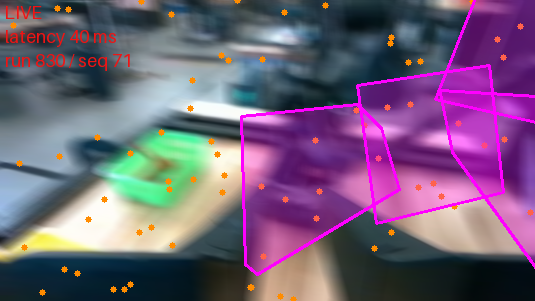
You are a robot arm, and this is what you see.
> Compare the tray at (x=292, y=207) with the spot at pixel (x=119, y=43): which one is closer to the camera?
tray at (x=292, y=207)
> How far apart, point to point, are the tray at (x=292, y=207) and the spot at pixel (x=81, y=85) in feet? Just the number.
13.1
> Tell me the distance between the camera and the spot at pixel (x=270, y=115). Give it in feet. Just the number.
2.4
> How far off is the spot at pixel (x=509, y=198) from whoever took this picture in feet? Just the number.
1.5
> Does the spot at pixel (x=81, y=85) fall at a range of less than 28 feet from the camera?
yes
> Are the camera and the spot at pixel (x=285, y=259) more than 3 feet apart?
no
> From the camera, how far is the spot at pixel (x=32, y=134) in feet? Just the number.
8.0
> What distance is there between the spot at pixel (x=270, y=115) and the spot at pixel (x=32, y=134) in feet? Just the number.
9.1
